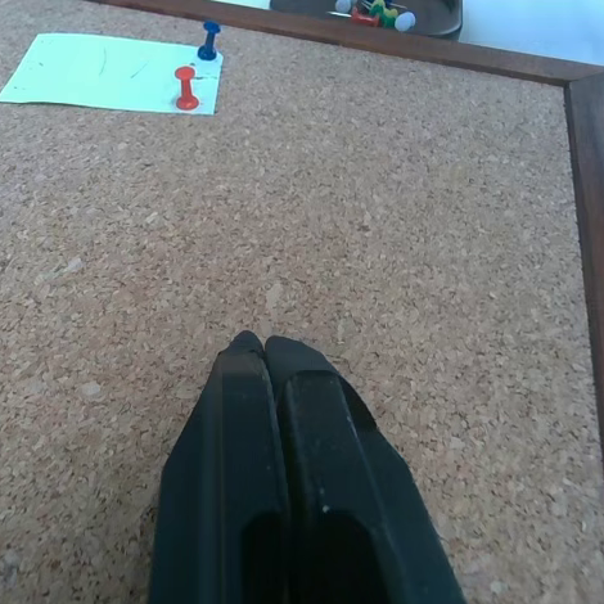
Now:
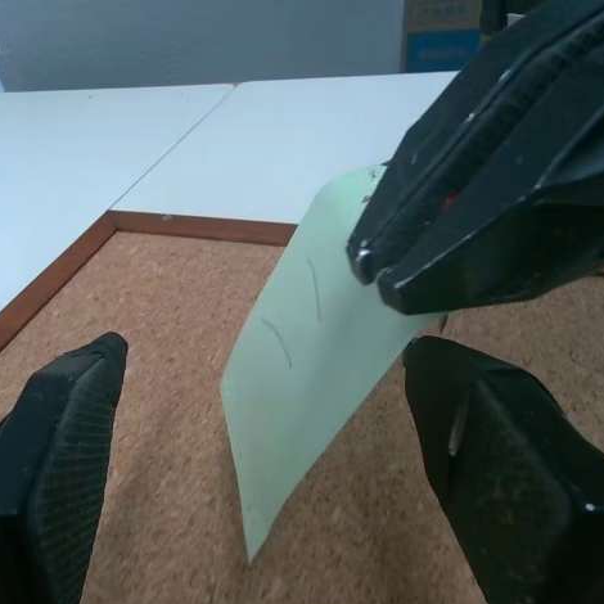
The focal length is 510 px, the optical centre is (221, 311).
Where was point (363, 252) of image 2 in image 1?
moved
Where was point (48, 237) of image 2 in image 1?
out of view
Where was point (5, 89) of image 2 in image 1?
out of view
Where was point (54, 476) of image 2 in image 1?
on the gripper
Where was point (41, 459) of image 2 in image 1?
on the gripper
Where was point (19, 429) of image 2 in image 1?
on the gripper
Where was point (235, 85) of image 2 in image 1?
out of view
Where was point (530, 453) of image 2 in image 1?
on the gripper
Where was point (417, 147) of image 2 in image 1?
on the gripper
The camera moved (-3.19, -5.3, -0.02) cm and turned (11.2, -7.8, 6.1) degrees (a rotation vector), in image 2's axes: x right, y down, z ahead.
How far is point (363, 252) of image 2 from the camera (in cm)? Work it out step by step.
Same point in image 1: it moved, so can't triangulate
Estimated depth ≈ 6.6 cm
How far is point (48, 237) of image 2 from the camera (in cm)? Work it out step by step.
Same point in image 1: out of view, so can't triangulate
Estimated depth ≈ 30.5 cm
